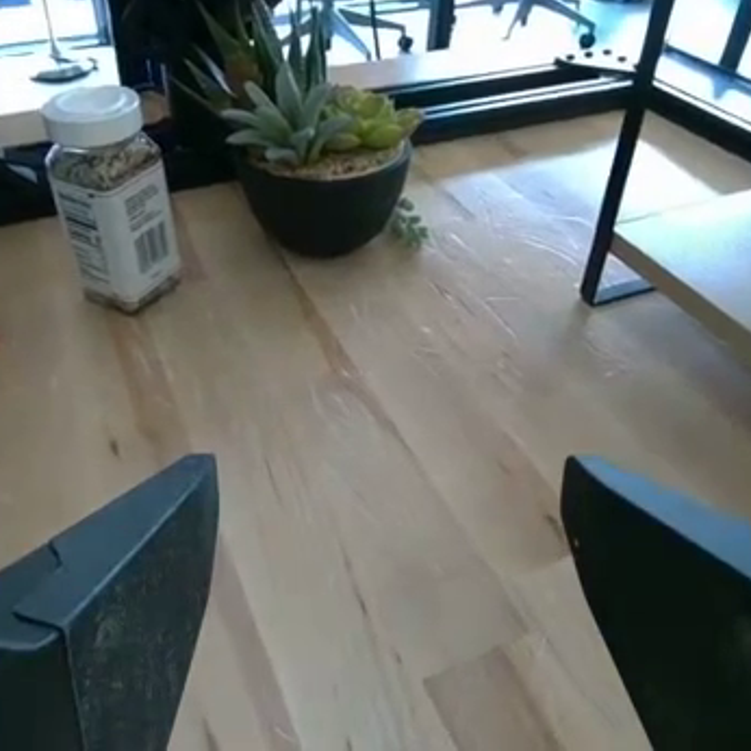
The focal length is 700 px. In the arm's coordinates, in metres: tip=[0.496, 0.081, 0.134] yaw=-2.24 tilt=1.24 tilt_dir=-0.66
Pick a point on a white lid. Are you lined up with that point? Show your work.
White lid: pixel (90, 113)
Spot straight below the gripper: below the image
Offset right in the image ~ -0.117 m
Offset up in the image ~ 0.239 m
Image right, in the arm's axes = (cos(yaw), sin(yaw)) = (cos(-2.24), sin(-2.24)) = (-0.620, -0.784)
Image up, in the arm's axes = (-sin(yaw), cos(yaw)) = (0.784, -0.620)
Move = offset right * image right + offset up * image up = -0.117 * (-0.620, -0.784) + 0.239 * (0.784, -0.620) = (0.260, -0.056) m
New position = tip + move = (0.496, 0.081) + (0.260, -0.056) = (0.756, 0.025) m
Distance to move = sqrt(0.260**2 + (-0.056)**2) = 0.266 m
Lined up (within 0.02 m)? 0.266 >= 0.02, so no
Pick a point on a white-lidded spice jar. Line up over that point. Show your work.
White-lidded spice jar: pixel (105, 166)
Spot straight below the gripper: below the image
Offset right in the image ~ -0.114 m
Offset up in the image ~ 0.235 m
Image right, in the arm's axes = (cos(yaw), sin(yaw)) = (cos(-2.24), sin(-2.24)) = (-0.620, -0.784)
Image up, in the arm's axes = (-sin(yaw), cos(yaw)) = (0.784, -0.620)
Move = offset right * image right + offset up * image up = -0.114 * (-0.620, -0.784) + 0.235 * (0.784, -0.620) = (0.255, -0.056) m
New position = tip + move = (0.496, 0.081) + (0.255, -0.056) = (0.751, 0.025) m
Distance to move = sqrt(0.255**2 + (-0.056)**2) = 0.261 m
Lined up before moving (within 0.02 m)? 0.261 >= 0.02, so no
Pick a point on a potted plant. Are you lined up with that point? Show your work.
Potted plant: pixel (322, 133)
Spot straight below the gripper: below the image
Offset right in the image ~ -0.015 m
Offset up in the image ~ 0.288 m
Image right, in the arm's axes = (cos(yaw), sin(yaw)) = (cos(-2.24), sin(-2.24)) = (-0.620, -0.784)
Image up, in the arm's axes = (-sin(yaw), cos(yaw)) = (0.784, -0.620)
Move = offset right * image right + offset up * image up = -0.015 * (-0.620, -0.784) + 0.288 * (0.784, -0.620) = (0.235, -0.167) m
New position = tip + move = (0.496, 0.081) + (0.235, -0.167) = (0.731, -0.086) m
Distance to move = sqrt(0.235**2 + (-0.167)**2) = 0.288 m
Lined up (within 0.02 m)? 0.288 >= 0.02, so no
